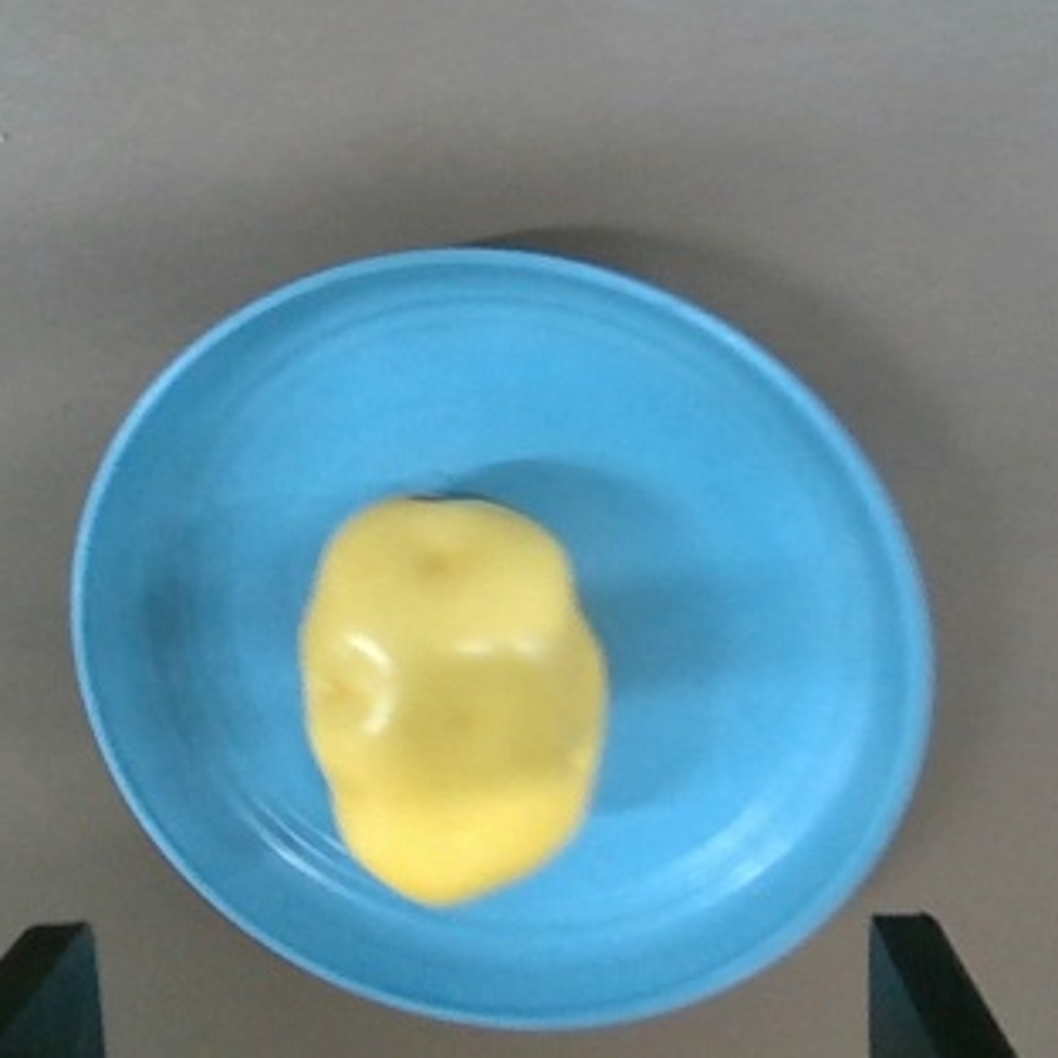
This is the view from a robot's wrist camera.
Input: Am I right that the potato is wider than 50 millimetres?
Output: yes
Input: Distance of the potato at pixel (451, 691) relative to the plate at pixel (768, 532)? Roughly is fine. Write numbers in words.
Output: seventy-nine millimetres
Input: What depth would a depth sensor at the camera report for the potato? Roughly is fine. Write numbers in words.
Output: two hundred seventy-five millimetres
